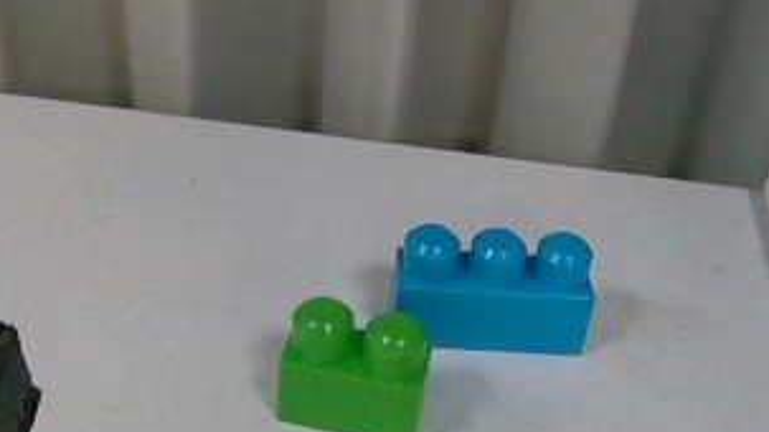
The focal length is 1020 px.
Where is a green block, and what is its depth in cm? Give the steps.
Location: (351, 379)
Endpoints: (284, 357), (426, 384)
Size in pixels = √((426 - 284)² + (384 - 357)²) = 145 px
Real size ≈ 6.2 cm
Depth = focal length · real size / size in pixels = 1020 · 6.2 / 145 = 43.6 cm
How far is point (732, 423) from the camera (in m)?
0.476
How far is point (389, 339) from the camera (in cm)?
42.6
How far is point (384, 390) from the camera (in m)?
0.432
